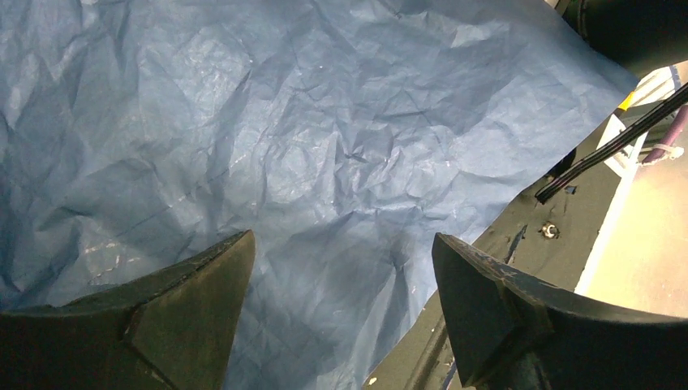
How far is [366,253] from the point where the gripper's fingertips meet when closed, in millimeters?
23

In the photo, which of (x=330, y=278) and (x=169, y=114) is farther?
(x=330, y=278)

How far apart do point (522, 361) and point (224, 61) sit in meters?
0.15

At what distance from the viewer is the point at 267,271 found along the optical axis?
15.3 centimetres

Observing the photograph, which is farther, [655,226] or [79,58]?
[655,226]

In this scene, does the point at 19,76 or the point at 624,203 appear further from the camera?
the point at 624,203

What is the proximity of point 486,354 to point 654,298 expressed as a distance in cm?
24.0

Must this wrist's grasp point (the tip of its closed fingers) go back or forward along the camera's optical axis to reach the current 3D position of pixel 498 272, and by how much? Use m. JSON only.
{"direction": "back", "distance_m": 0.052}

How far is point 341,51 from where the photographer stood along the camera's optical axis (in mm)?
165

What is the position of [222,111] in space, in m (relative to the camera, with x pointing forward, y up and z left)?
(0.147, 0.037, 0.052)

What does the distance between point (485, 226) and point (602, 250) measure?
0.11 metres

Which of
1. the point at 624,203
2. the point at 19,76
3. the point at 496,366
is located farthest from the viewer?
the point at 624,203

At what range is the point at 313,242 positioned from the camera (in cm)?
16.0

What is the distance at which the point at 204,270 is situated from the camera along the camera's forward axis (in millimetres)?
102

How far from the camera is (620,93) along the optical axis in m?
0.19

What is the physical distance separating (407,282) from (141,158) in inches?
5.08

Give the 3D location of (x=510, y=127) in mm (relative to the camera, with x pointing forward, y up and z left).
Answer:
(181, 37, -86)

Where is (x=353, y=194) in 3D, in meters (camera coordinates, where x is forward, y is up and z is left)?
(0.167, 0.002, -0.004)

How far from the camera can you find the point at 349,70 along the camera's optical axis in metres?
0.17

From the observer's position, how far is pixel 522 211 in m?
0.20

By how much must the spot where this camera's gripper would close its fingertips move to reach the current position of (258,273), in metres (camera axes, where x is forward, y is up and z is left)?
(0.002, -0.014, 0.036)

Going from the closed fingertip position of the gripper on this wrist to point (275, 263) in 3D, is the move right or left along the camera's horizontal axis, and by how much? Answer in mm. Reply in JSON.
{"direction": "left", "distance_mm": 29}

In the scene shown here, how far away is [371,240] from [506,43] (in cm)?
12.7

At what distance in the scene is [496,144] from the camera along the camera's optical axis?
0.18 m

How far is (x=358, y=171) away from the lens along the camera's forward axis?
0.17 meters

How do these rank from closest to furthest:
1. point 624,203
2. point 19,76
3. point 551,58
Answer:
1. point 19,76
2. point 551,58
3. point 624,203

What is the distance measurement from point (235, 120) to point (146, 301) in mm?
92
